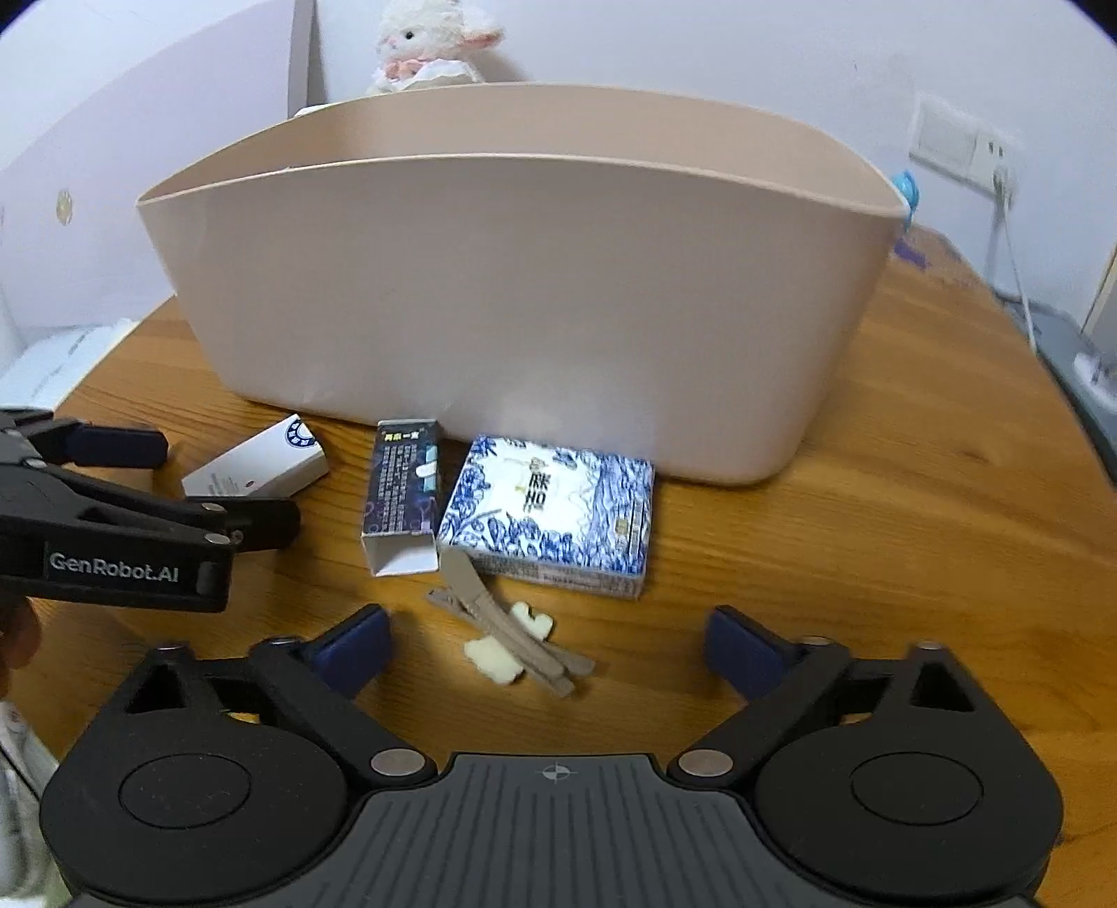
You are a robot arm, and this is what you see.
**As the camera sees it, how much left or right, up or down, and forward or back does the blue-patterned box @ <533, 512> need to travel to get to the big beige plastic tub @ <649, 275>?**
1.2 inches right, 2.4 inches up, 1.5 inches back

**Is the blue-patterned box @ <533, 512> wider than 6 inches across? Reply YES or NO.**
NO

